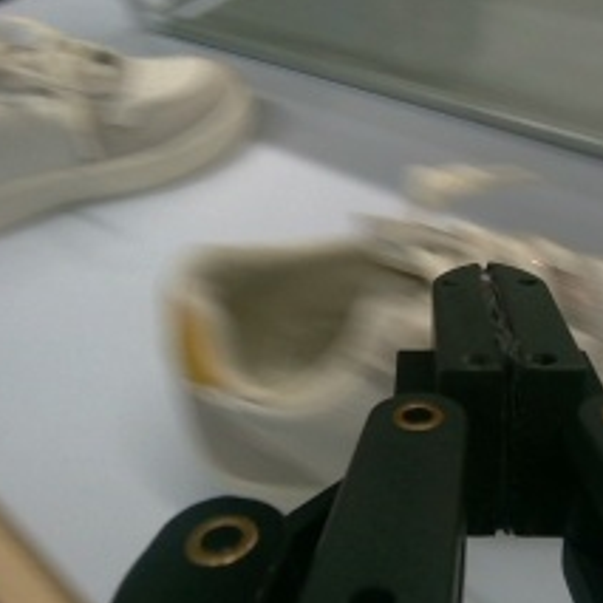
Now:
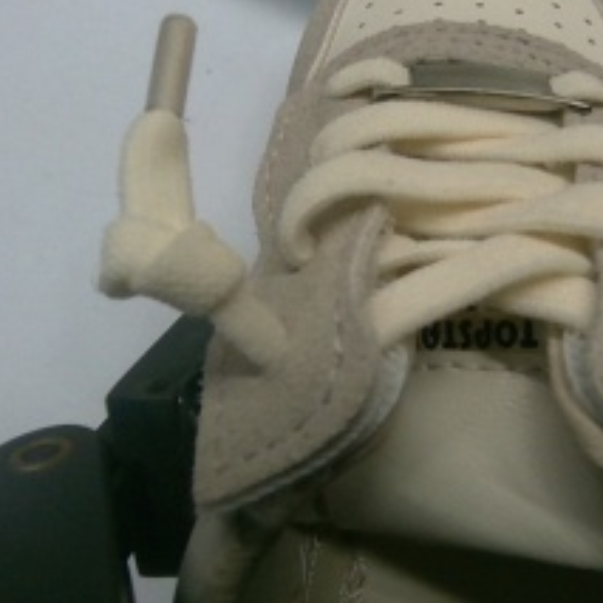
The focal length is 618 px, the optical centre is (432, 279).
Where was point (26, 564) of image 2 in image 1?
on the gripper
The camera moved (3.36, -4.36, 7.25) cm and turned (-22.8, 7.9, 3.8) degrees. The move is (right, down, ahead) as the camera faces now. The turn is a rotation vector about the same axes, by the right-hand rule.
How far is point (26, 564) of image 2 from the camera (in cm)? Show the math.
Match in image 1: it moves with the camera, so can't triangulate
Depth ≈ 4.9 cm
